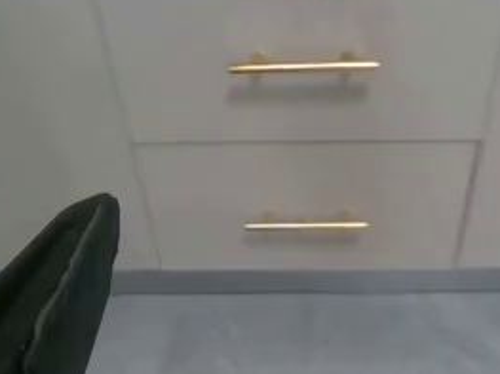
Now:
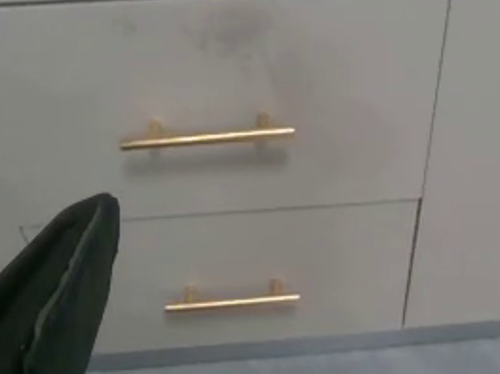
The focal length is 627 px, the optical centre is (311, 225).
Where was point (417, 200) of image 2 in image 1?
[477, 141]
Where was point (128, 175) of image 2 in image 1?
[230, 99]
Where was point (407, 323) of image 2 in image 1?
[460, 262]
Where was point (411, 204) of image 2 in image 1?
[471, 145]
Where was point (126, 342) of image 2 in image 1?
[203, 261]
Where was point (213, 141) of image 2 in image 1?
[307, 71]
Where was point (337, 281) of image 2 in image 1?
[399, 215]
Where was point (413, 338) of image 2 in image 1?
[461, 285]
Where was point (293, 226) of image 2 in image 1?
[365, 158]
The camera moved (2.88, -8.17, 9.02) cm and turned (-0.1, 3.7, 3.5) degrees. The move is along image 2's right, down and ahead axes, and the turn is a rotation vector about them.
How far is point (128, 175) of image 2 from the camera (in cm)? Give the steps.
Match in image 1: (230, 99)
Lens distortion: small
Without the rotation = (230, 99) rotated by (0.1, -3.7, -3.5) degrees = (181, 103)
Parallax in y = 103 − 175 = -72 px
Pixels from centre = 103 − 225 = -122 px
Depth = (focal length × move down − pixels from centre × move ahead) / parallax = (627 × (-8.17) − (-122) × 9.02) / (-72) = (-5122.59 − (-1100.44)) / (-72) = -4022.15 / (-72) = 55.9 cm
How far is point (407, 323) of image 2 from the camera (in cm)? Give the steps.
Match in image 1: (460, 262)
Lens distortion: small
Without the rotation = (460, 262) rotated by (0.1, -3.7, -3.5) degrees = (420, 253)
Parallax in y = 253 − 323 = -70 px
Pixels from centre = 253 − 225 = 28 px
Depth = (focal length × move down − pixels from centre × move ahead) / parallax = (627 × (-8.17) − 28 × 9.02) / (-70) = (-5122.59 − 252.56) / (-70) = -5375.15 / (-70) = 76.8 cm
